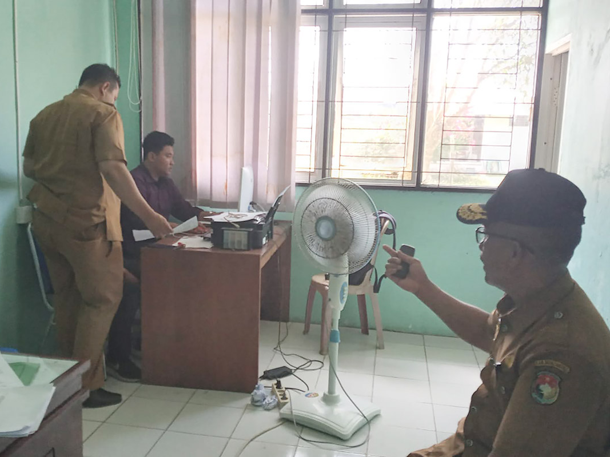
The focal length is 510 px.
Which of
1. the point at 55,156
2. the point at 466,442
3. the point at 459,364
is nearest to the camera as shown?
the point at 466,442

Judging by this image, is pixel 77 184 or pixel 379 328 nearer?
pixel 77 184

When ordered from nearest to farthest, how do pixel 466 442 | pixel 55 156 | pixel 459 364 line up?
pixel 466 442, pixel 55 156, pixel 459 364

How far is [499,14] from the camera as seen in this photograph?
3245 mm

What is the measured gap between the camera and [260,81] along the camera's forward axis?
3243 millimetres

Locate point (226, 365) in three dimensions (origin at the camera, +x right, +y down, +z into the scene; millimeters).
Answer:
(-390, 677, 2532)

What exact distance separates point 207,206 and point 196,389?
1.28 m

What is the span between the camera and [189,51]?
3306 mm

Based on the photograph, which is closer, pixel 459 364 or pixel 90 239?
pixel 90 239

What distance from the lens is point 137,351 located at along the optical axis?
297 cm

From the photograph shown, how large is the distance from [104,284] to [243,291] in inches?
24.9

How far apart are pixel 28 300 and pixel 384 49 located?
255 cm

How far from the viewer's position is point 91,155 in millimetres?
2203

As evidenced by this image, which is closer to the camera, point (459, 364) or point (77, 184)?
point (77, 184)

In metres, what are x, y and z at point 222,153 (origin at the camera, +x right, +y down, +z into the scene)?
(-0.54, -0.49, 3.34)

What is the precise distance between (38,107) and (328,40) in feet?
5.85

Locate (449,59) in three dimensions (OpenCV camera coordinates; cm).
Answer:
(92, -107, 327)

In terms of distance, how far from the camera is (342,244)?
1910mm

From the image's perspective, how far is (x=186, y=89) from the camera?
132 inches

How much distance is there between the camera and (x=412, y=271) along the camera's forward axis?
4.44 ft

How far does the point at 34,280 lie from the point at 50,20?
4.38 feet

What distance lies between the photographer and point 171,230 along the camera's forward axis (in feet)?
7.95

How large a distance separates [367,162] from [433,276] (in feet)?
2.86
